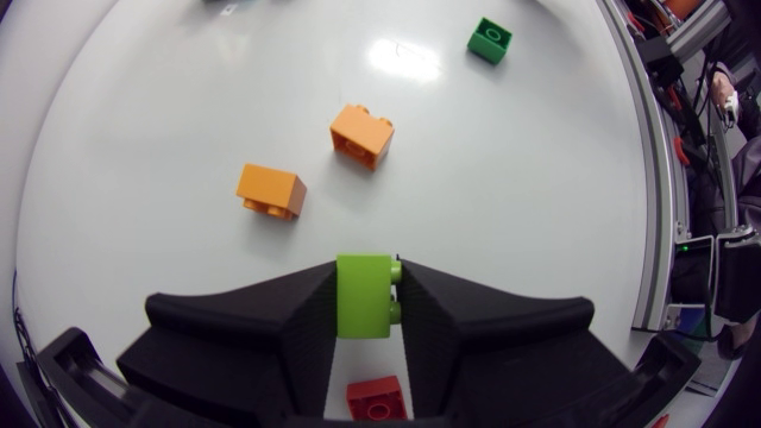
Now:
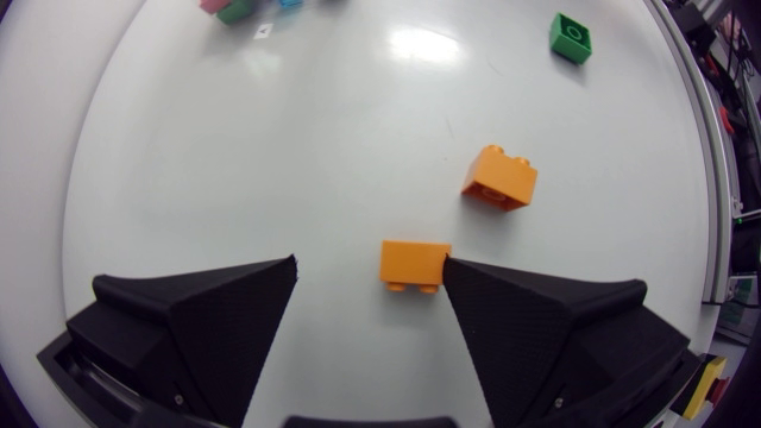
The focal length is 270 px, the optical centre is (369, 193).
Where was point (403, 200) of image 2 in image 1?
[285, 148]
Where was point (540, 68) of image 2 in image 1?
[450, 61]
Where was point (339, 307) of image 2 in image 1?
[217, 230]
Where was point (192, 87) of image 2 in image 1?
[164, 46]
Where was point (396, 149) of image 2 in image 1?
[291, 108]
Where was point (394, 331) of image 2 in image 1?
[255, 260]
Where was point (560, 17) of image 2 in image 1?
[483, 20]
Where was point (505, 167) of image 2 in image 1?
[363, 121]
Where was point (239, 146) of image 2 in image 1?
[182, 95]
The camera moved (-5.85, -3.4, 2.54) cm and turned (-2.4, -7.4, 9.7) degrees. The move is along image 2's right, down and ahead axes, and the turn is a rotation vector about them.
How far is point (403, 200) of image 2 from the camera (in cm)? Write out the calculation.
In image 1: (285, 148)
Lens distortion: small
Corrected for the turn = (285, 148) rotated by (2.4, 7.4, -9.7) degrees = (314, 150)
Shift in x = 314 - 403 = -89 px
Pixels from centre = 314 - 369 = -55 px
Depth = (focal length × move right - pixels from centre × move ahead) / shift = (270 × (-5.85) - (-55) × 2.54) / (-89) = (-1579.5 - (-139.7)) / (-89) = -1439.8 / (-89) = 16.2 cm
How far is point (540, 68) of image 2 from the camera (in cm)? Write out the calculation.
In image 1: (450, 61)
Lens distortion: too large to triangulate
Depth ≈ 15.7 cm
